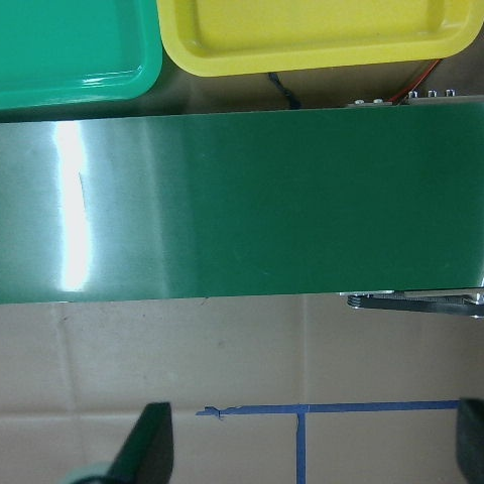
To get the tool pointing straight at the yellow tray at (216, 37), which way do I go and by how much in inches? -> 2.6 left, 8.3 up
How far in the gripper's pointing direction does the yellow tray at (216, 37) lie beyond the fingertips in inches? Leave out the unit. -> 10.4
